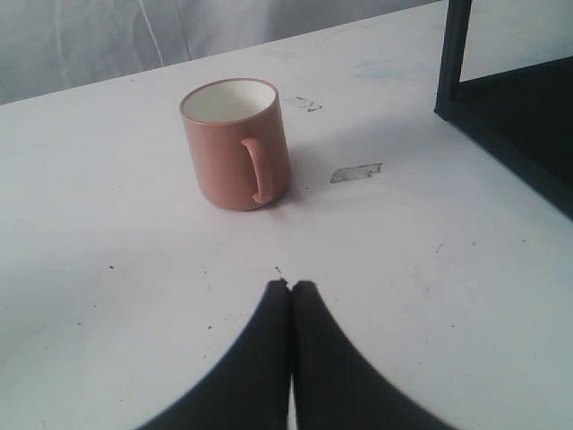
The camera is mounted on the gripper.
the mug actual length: 11.8 cm
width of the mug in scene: 8.0 cm
